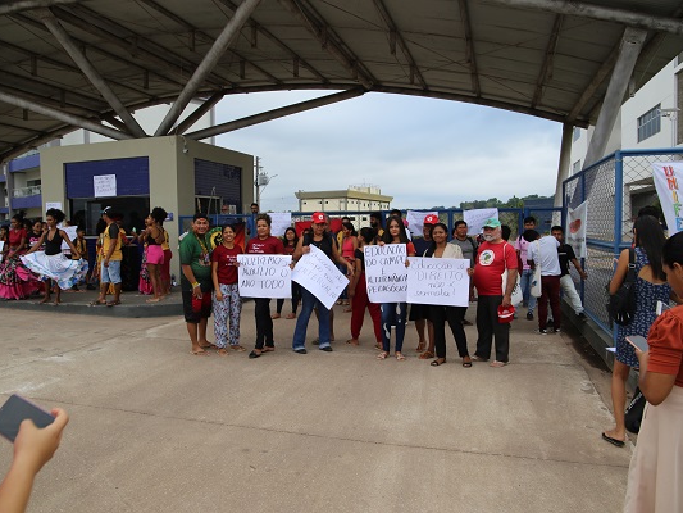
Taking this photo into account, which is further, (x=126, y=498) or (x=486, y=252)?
(x=486, y=252)

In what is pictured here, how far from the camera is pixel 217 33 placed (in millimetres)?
13900

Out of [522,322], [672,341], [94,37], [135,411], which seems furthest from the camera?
[94,37]

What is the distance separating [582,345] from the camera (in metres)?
7.53

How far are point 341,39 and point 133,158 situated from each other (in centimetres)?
652

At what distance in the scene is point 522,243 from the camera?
32.3 ft

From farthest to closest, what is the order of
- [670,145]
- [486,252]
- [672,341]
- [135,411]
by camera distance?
[670,145], [486,252], [135,411], [672,341]

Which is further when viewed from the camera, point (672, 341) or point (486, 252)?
point (486, 252)

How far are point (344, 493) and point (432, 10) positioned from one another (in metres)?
10.0

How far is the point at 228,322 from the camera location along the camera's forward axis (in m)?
7.17

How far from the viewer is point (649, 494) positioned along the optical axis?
230cm

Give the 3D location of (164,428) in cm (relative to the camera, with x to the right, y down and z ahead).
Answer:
(-157, 153, 445)

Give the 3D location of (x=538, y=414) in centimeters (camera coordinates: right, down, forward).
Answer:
(186, 149, 476)

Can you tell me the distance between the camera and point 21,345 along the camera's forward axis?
24.5 feet

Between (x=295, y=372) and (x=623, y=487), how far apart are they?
369 cm

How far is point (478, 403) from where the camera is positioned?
16.6ft

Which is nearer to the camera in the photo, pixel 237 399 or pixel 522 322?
pixel 237 399

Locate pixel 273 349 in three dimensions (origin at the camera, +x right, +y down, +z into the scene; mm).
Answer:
(-976, 1334, 7226)

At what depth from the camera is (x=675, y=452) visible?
2150mm

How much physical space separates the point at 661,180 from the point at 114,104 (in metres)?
13.8

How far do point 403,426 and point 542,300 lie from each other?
16.0ft

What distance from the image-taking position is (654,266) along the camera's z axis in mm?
3655

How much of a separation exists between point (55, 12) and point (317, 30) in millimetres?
6250
